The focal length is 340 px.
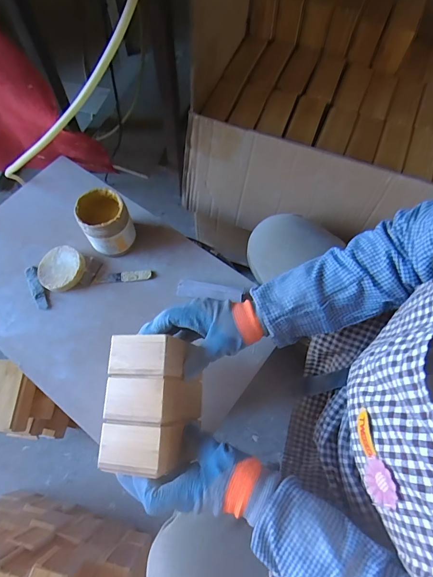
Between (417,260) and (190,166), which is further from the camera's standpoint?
(190,166)

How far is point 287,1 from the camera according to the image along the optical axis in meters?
0.658

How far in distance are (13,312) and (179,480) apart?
16.34 inches

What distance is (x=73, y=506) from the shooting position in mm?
755

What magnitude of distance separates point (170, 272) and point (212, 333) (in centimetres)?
23.3

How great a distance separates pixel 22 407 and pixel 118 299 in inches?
10.72

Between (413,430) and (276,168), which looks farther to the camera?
(276,168)

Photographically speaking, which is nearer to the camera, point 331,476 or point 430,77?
point 331,476

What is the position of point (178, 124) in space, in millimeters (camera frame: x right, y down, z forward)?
(-109, -464, 955)

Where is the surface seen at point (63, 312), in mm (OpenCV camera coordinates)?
(-266, 43, 575)

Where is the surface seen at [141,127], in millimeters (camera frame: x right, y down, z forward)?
(-209, -448, 936)

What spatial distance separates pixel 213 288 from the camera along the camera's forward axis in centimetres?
58.4

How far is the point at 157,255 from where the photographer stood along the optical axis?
63.4cm

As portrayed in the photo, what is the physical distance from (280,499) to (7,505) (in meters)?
0.653

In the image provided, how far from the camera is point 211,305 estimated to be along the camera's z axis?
42.4 cm

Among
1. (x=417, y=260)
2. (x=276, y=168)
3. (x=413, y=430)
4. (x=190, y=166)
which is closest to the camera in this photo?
(x=413, y=430)

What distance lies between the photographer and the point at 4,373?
61.6 centimetres

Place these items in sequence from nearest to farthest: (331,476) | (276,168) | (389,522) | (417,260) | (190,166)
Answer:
1. (389,522)
2. (417,260)
3. (331,476)
4. (276,168)
5. (190,166)

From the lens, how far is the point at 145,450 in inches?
13.98

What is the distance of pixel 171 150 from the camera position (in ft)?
3.289

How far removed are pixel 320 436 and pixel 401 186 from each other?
0.409m

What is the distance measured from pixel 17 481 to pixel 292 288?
856 millimetres

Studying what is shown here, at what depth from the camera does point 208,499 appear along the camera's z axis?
1.128 feet
